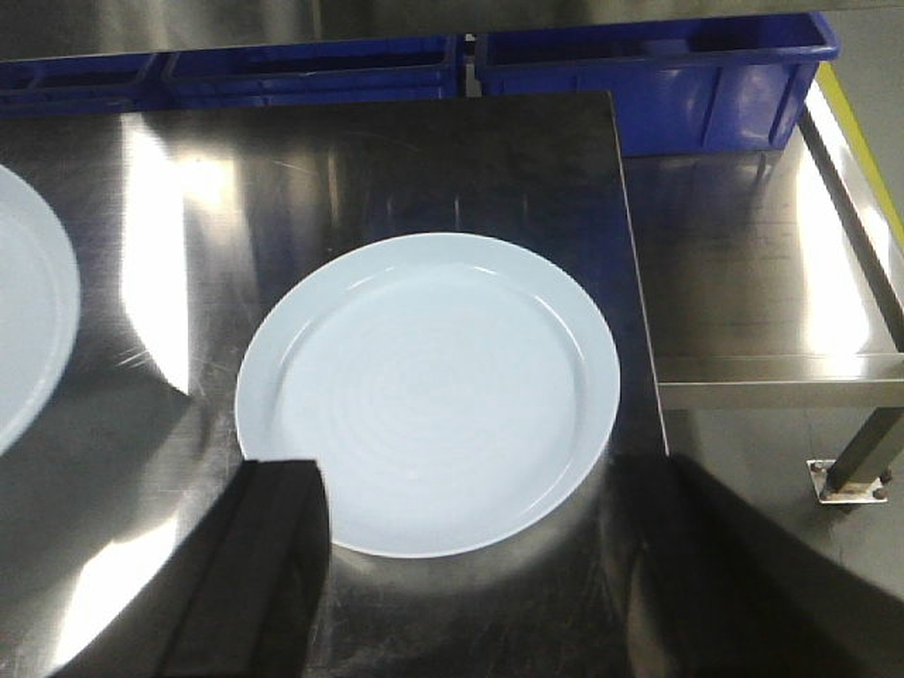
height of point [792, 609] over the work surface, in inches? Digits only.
8.5
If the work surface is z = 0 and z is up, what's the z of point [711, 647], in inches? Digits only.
8.3
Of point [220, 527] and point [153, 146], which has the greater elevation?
point [220, 527]
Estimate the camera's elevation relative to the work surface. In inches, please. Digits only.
11.6
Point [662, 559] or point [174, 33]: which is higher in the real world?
point [662, 559]
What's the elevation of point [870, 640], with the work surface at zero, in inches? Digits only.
8.7
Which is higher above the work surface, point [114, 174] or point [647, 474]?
point [647, 474]
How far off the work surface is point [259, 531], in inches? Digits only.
8.3
